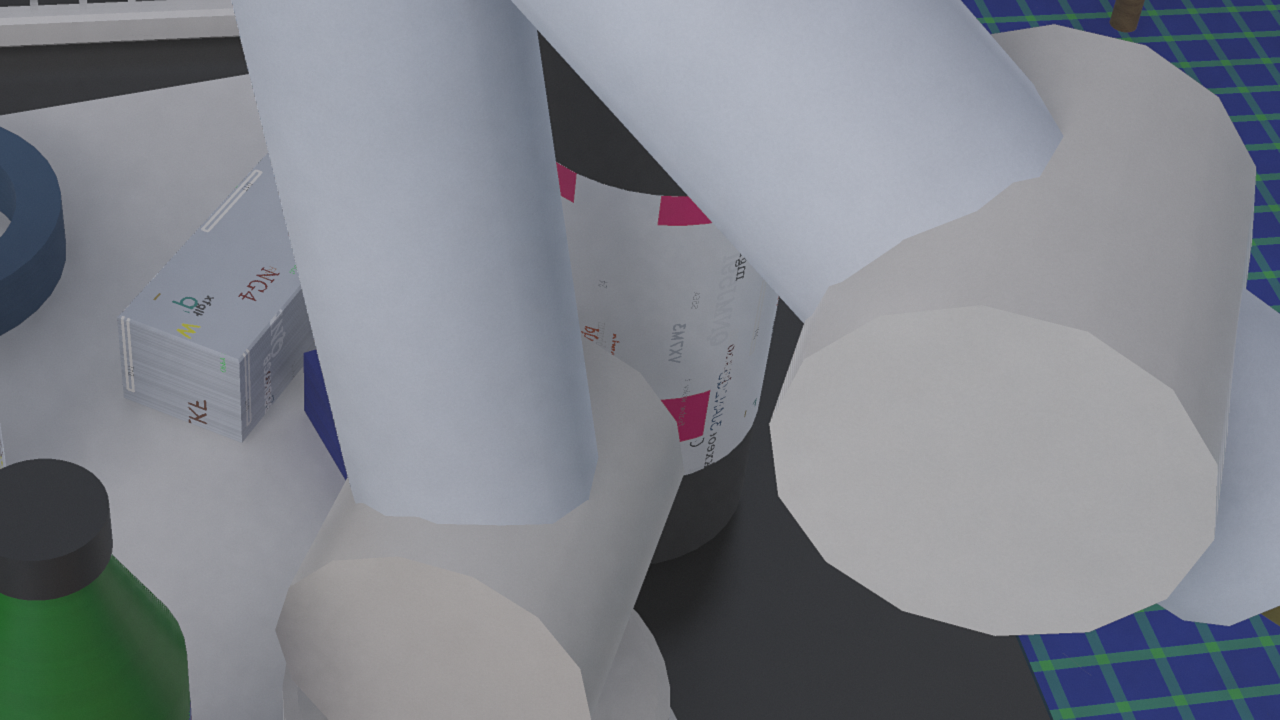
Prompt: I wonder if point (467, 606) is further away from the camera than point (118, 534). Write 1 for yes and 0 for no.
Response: 0

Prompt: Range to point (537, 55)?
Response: I'd estimate 50.4 cm.

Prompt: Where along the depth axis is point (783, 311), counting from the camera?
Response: Looks like 82.7 cm.

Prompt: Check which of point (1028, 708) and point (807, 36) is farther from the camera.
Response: Point (1028, 708), by depth.

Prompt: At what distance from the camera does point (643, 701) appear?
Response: That's 64.4 cm.

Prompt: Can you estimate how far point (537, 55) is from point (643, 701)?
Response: 21.9 cm

